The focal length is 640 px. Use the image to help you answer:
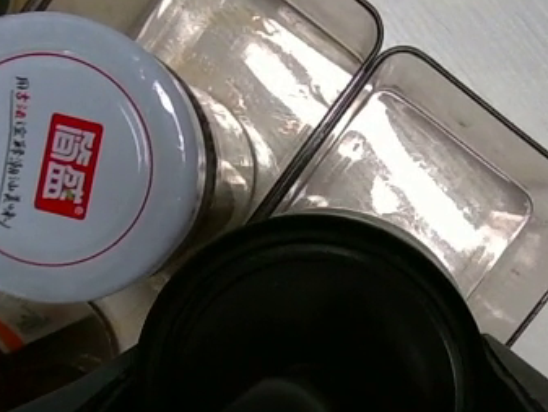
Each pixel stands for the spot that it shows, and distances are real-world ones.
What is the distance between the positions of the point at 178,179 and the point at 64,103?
0.092ft

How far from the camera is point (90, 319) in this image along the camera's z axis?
0.763 feet

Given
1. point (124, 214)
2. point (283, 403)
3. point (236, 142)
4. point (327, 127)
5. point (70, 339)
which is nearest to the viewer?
point (283, 403)

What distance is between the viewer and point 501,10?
0.744 feet

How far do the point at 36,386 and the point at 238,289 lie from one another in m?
0.098

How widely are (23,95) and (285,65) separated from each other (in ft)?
0.367

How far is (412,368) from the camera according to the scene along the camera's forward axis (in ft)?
0.351

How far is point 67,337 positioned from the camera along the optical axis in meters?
0.213

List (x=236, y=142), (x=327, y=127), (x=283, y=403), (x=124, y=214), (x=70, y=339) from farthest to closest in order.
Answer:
(x=236, y=142), (x=70, y=339), (x=327, y=127), (x=124, y=214), (x=283, y=403)

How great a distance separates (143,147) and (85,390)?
2.12 inches

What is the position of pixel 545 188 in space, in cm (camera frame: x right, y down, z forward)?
(9.9, -0.7, 22.4)

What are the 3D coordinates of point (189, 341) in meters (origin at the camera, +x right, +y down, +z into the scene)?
(-0.015, 0.024, 0.112)

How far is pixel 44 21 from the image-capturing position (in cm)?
14.2

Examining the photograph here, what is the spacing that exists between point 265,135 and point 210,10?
0.156 ft

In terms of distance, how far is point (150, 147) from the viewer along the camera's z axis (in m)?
0.139

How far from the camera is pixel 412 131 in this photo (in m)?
0.230

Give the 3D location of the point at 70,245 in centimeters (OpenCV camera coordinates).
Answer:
(-4.3, 0.9, 14.1)

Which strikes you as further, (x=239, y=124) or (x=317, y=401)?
(x=239, y=124)

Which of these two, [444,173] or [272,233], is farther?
[444,173]

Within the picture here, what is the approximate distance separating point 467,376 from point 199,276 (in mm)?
51

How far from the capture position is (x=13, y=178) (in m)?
0.142

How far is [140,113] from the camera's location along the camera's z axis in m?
0.139

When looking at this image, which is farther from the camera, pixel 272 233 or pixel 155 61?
pixel 155 61
